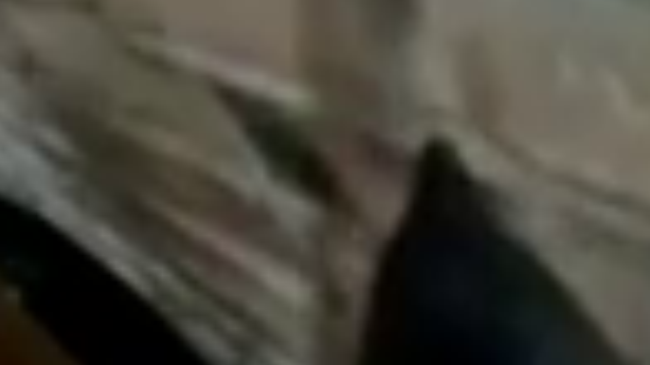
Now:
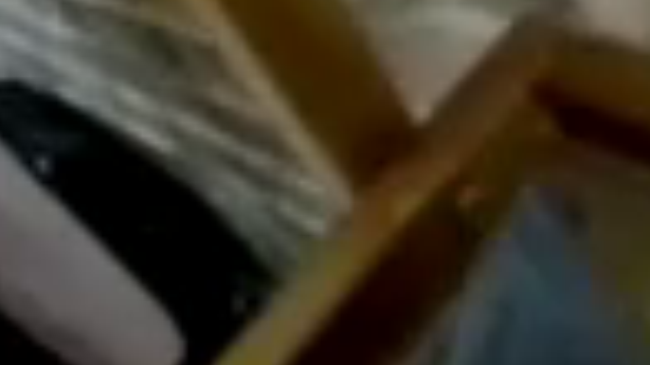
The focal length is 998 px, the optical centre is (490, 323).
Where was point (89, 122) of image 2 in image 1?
[68, 247]
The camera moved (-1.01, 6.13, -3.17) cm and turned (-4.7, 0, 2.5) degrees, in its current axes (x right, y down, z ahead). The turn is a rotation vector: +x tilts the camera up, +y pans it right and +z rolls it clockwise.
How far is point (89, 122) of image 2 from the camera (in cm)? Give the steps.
Same point in image 1: (68, 247)
Lens distortion: too large to triangulate
Depth ≈ 84.9 cm
